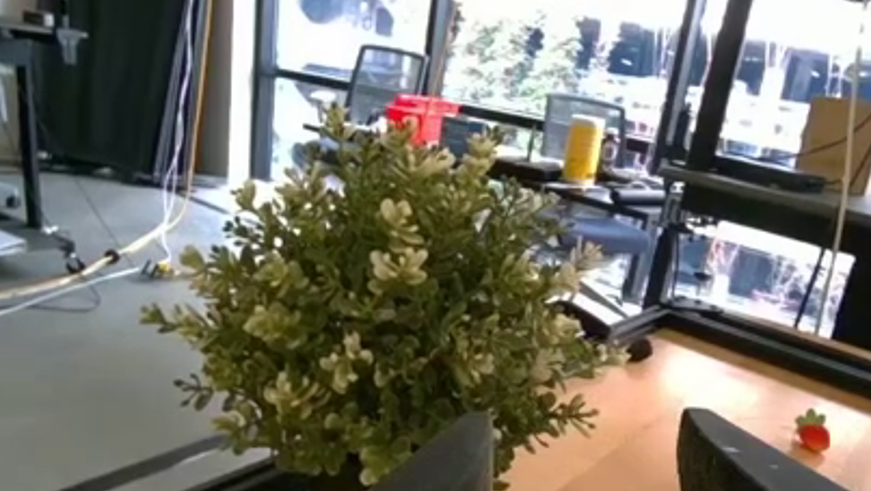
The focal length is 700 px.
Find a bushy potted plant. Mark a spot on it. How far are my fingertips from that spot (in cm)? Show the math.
Where the fingertips would meet: pixel (590, 447), depth: about 11.0 cm
Bushy potted plant: pixel (379, 297), depth: about 26.0 cm
Forward = object depth - fingertip depth = 26.0 - 11.0 = 15.0 cm
Right of the fingertips: about -6.4 cm
Down from the fingertips: about -2.9 cm
Straight-line distance = sqrt(forward^2 + right^2 + down^2) = sqrt(15.0^2 + (-6.4)^2 + (-2.9)^2) = 16.6 cm
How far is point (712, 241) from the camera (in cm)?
284.0
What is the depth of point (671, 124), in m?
2.930
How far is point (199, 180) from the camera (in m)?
3.349
